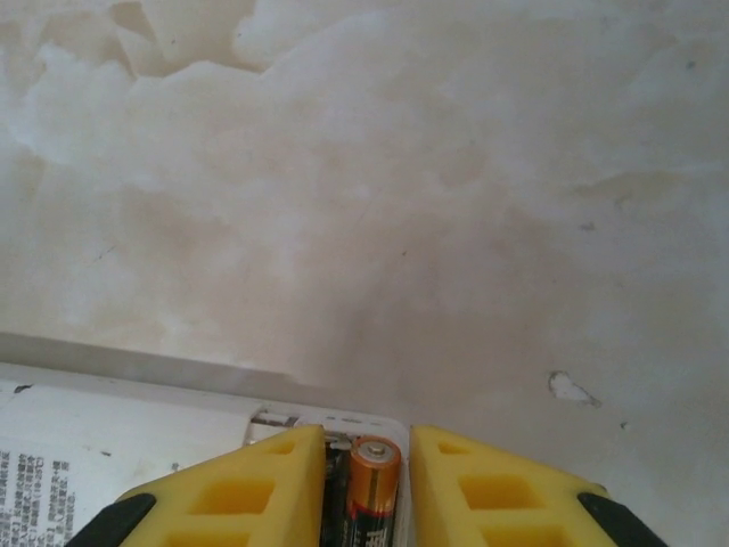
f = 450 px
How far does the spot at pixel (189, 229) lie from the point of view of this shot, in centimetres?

11.3 cm

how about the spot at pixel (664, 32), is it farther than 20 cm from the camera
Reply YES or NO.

NO

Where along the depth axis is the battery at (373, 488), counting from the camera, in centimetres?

8.5 cm

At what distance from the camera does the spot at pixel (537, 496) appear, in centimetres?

6.5 cm

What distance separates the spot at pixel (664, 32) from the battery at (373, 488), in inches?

4.5 in

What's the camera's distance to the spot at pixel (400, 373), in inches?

4.1 in

